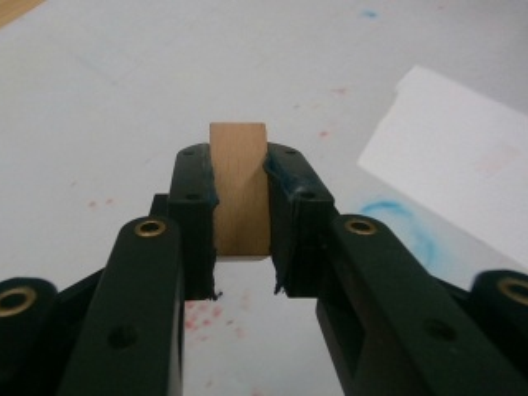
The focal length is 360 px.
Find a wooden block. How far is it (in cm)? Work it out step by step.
Position in the image: (238, 139)
Opposite edges: (237, 123), (241, 254)
Span in the image = √((241 − 237)² + (254 − 123)²) = 131 px
Actual span ≈ 3.7 cm
Distance = focal length × actual span ÷ span in the image = 360 × 3.7 ÷ 131 = 10.2 cm
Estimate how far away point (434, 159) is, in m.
0.23
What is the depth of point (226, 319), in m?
0.20
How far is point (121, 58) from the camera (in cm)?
30.9
